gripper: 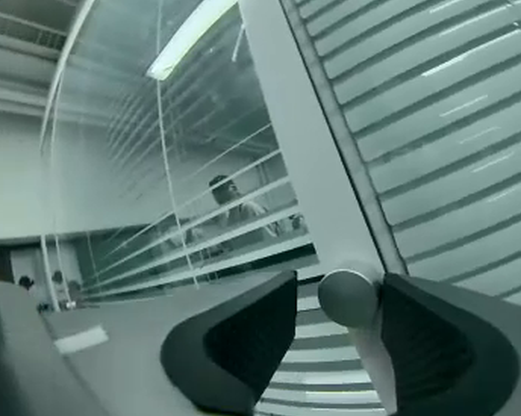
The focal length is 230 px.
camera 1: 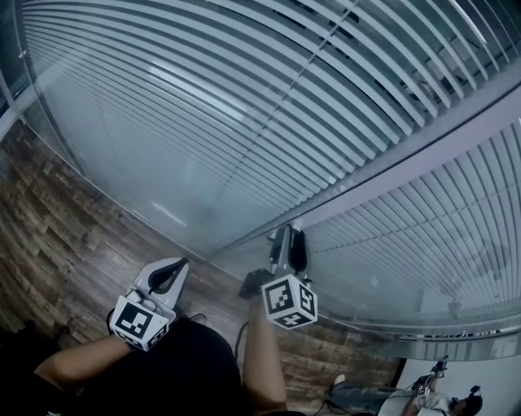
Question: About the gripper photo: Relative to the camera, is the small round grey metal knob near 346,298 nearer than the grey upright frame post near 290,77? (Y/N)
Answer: Y.

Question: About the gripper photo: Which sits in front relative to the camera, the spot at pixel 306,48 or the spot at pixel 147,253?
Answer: The spot at pixel 306,48.

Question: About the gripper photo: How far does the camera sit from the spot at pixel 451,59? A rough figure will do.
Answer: 86mm.

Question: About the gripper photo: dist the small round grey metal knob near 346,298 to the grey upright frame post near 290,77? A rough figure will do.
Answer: 134mm.

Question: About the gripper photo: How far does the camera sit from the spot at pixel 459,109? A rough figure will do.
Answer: 89mm.

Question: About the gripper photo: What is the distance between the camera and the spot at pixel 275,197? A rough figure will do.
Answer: 190mm.

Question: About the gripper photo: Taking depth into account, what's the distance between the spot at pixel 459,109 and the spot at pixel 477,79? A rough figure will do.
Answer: 24mm.

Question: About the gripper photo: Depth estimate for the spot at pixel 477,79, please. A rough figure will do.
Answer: 78mm.

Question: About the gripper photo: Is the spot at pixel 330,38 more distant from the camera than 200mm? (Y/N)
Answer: N.

